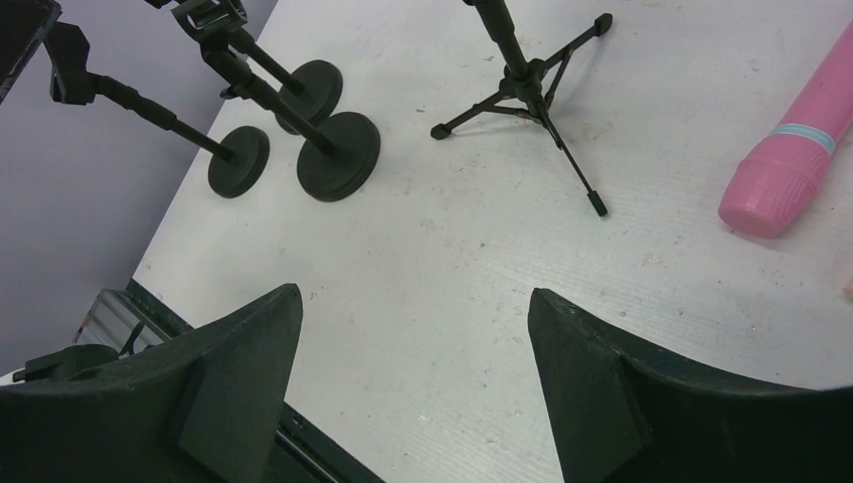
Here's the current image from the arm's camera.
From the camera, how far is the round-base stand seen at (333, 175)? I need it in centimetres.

about 50.4 cm

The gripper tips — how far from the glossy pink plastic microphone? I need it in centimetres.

about 26.4 cm

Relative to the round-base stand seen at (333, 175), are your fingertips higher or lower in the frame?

lower

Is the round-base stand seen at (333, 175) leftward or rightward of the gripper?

left

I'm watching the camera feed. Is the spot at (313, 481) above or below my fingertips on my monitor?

below

